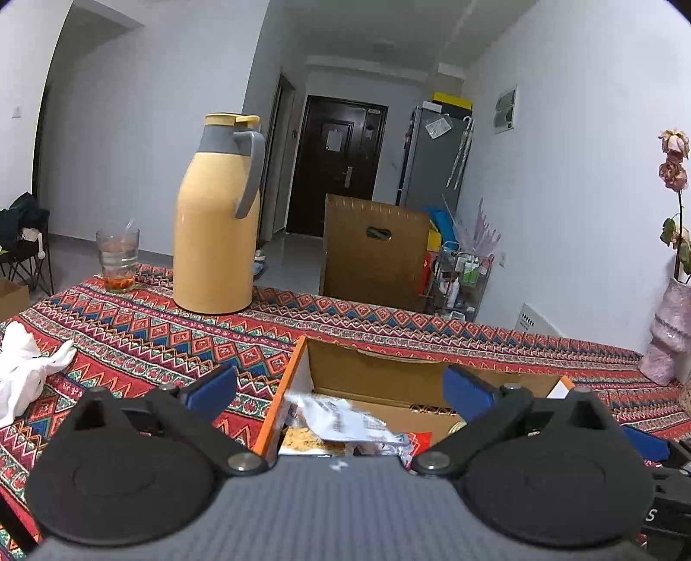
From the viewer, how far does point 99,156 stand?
234.9 centimetres

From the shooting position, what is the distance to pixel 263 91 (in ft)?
8.389

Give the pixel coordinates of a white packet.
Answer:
[345,421]

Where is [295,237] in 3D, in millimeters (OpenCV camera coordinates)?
(-636, -721, 4462)

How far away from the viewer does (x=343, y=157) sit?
4.427 metres

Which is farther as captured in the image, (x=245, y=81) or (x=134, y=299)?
(x=245, y=81)

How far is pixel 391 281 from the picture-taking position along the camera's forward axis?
114.3cm

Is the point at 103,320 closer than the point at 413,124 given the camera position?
Yes

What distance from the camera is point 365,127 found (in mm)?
4251

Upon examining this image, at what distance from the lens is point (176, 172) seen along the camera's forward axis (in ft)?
7.964

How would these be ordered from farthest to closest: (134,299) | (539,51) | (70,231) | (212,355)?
(70,231) → (539,51) → (134,299) → (212,355)

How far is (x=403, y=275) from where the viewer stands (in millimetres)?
1146

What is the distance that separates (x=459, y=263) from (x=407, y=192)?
116.7 cm

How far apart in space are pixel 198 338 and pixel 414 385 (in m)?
0.286

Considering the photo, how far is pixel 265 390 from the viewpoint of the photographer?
339 millimetres

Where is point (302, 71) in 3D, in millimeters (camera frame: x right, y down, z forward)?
(-511, -2914, 3605)

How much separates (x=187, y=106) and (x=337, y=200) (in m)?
2.150

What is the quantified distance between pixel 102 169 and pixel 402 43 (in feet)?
11.575
